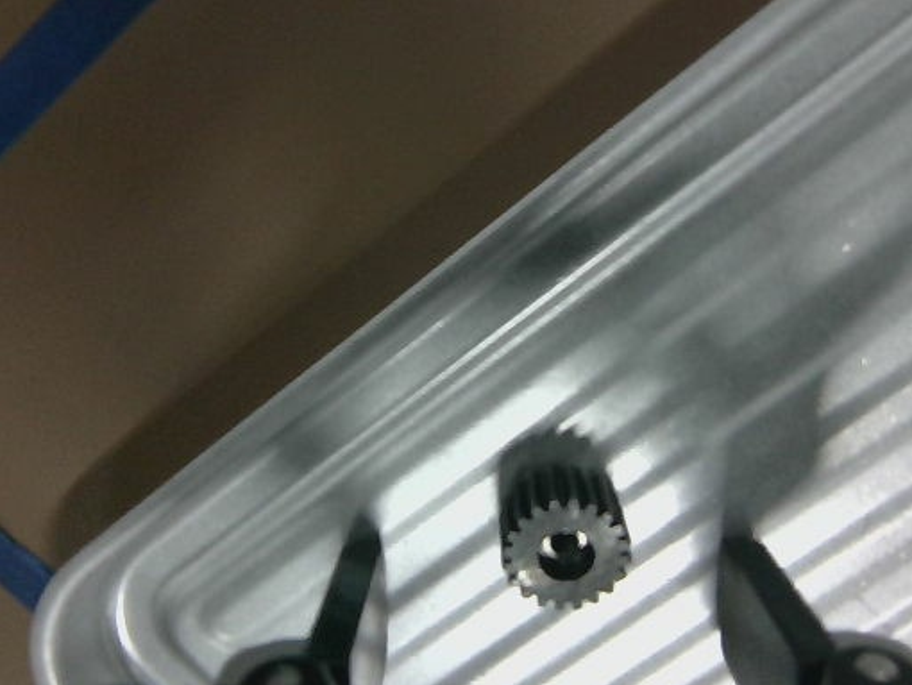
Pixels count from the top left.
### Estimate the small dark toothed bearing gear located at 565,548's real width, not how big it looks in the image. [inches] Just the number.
0.8

